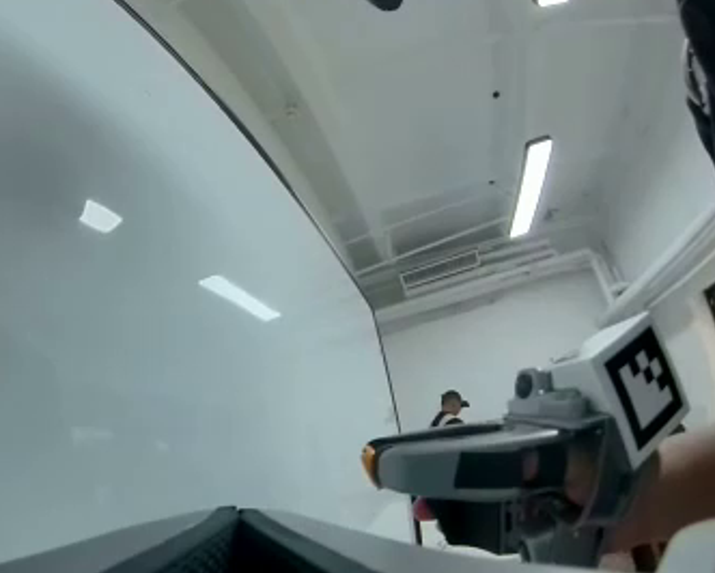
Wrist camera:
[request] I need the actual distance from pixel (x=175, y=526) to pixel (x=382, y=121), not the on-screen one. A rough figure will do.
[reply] Approximately 307 cm
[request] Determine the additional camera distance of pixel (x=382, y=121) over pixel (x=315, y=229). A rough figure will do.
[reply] Approximately 208 cm
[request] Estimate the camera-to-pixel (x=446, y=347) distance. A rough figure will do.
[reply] Approximately 453 cm
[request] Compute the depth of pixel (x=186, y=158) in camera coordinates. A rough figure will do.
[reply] Approximately 26 cm
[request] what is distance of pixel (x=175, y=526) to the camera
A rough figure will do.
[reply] Approximately 7 cm
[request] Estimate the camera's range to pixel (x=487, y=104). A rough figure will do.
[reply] Approximately 285 cm
